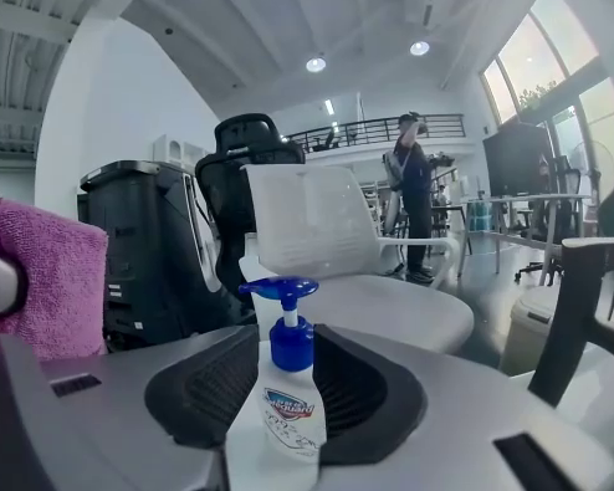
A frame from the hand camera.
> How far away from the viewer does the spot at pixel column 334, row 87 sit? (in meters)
4.76 m
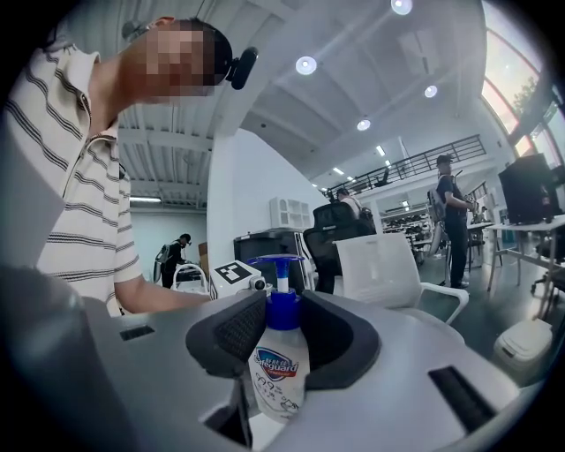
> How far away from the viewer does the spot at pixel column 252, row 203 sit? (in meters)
2.51 m
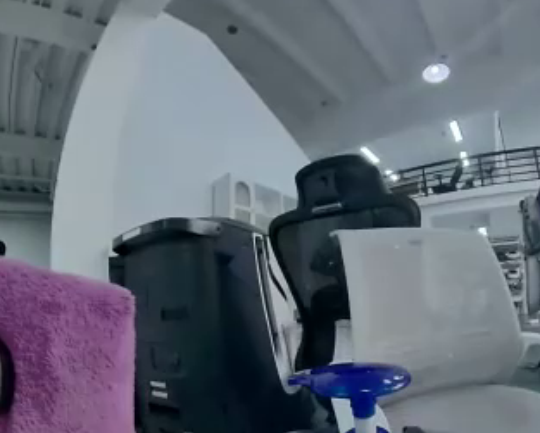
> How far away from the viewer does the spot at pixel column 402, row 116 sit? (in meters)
5.62 m
